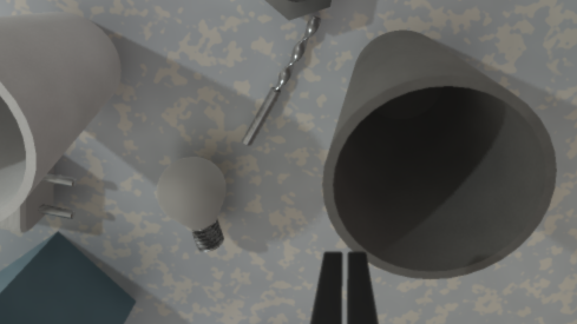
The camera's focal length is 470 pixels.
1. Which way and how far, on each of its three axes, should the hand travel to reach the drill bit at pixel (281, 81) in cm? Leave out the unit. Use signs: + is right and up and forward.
(-3.1, 0.9, 12.6)
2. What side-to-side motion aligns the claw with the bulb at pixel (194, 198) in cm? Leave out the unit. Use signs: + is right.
-7.0
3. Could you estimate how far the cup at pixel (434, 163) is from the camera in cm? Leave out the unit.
19.3
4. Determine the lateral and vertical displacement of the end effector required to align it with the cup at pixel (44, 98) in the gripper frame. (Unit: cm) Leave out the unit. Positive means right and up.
(-9.9, 2.3)
